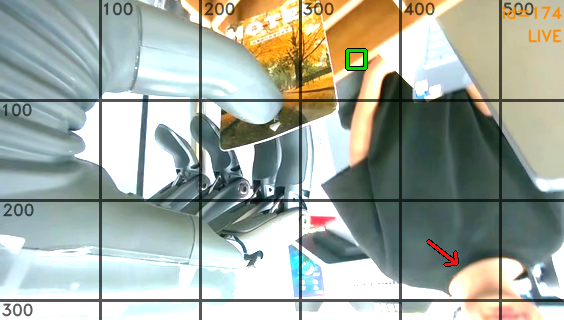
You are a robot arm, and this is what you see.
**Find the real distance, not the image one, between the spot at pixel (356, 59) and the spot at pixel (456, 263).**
59.2 cm

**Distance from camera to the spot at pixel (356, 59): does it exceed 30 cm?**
no

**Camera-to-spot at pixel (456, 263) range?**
60.5 cm

